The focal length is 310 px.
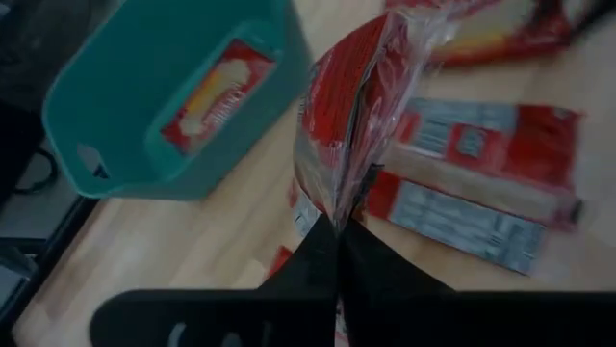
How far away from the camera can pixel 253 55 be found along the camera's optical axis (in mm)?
376

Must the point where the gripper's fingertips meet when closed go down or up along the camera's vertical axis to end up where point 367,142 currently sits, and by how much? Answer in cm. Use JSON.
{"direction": "up", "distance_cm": 3.0}

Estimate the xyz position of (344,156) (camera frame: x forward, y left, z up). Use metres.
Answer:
(0.098, -0.011, 0.006)

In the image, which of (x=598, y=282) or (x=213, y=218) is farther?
(x=213, y=218)

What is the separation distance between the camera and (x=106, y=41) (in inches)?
13.26

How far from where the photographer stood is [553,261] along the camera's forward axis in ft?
0.811

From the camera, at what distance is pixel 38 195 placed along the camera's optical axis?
443mm

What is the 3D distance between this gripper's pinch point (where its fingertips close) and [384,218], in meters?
0.192

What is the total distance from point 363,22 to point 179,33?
8.78 inches

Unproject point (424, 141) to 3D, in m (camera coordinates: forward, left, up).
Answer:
(0.290, -0.107, 0.033)

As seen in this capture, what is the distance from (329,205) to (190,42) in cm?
37.7

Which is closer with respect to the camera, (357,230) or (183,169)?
(357,230)

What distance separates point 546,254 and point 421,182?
0.113m

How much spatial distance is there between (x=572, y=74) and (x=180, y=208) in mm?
427

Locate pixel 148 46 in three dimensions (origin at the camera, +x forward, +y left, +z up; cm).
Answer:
(36.7, 19.2, 15.5)

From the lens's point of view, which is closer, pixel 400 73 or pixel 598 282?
pixel 400 73

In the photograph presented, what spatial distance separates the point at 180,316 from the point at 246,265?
12.25 inches

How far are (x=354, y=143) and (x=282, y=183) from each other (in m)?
0.250

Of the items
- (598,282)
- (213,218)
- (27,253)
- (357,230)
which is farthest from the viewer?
(27,253)

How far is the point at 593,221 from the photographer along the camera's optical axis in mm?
246

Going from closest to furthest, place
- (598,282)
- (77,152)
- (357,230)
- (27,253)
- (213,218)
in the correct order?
(357,230), (598,282), (77,152), (213,218), (27,253)

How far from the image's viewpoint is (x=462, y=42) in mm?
307

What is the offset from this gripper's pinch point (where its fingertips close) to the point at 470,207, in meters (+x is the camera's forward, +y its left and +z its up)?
(0.145, -0.121, -0.006)

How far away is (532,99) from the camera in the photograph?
28.4 cm

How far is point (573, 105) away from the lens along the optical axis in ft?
0.890

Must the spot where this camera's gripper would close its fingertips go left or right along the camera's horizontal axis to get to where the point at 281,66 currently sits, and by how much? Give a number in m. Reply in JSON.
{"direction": "left", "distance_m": 0.037}

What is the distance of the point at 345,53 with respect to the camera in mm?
108
